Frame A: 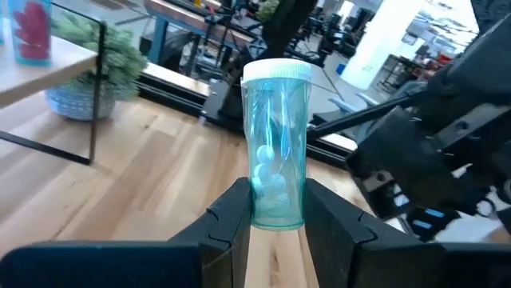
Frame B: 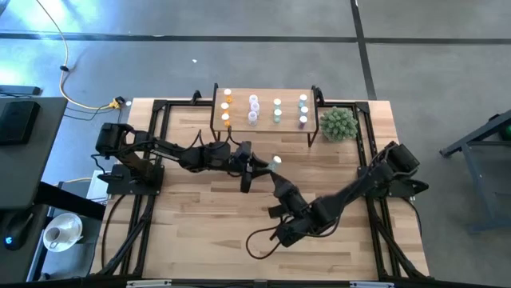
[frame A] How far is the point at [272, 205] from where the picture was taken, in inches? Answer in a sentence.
The depth of the point at [272, 205] is 3.8 inches.
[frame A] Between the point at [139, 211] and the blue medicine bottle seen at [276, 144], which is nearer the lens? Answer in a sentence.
Checking the blue medicine bottle seen at [276, 144] against the point at [139, 211], the one with less depth is the blue medicine bottle seen at [276, 144].
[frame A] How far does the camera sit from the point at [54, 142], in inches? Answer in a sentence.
The point at [54, 142] is at a depth of 13.3 inches.
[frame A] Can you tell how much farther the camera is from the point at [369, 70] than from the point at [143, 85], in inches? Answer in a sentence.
The depth of the point at [369, 70] minus the depth of the point at [143, 85] comes out to 151.4 inches.
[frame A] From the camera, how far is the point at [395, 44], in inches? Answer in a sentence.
The distance from the camera to the point at [395, 44] is 163.1 inches.
